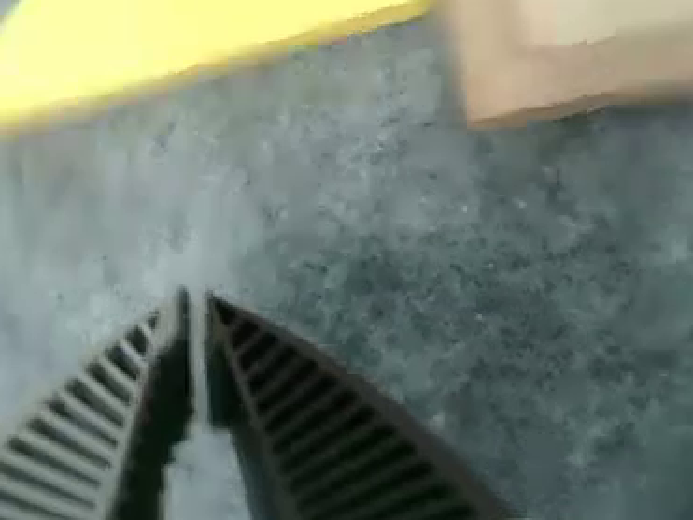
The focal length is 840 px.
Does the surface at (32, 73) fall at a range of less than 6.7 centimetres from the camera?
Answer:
No
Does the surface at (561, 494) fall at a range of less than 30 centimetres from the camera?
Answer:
Yes
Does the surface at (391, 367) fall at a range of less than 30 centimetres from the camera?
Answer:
Yes
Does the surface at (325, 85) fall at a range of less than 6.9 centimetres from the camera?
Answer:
No
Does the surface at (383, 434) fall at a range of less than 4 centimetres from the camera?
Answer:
No
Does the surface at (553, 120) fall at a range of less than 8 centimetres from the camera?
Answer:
No
